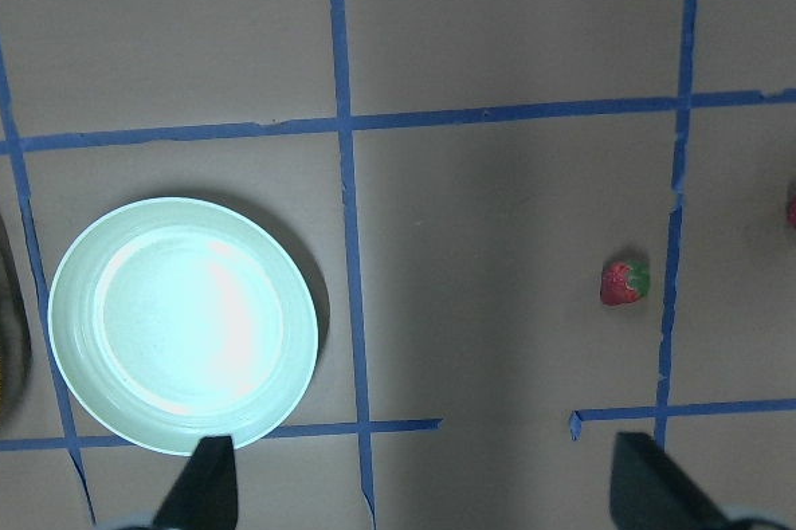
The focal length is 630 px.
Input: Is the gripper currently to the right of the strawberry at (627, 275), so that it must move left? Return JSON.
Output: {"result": false}
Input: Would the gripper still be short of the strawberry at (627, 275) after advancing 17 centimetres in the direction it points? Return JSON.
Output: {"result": true}
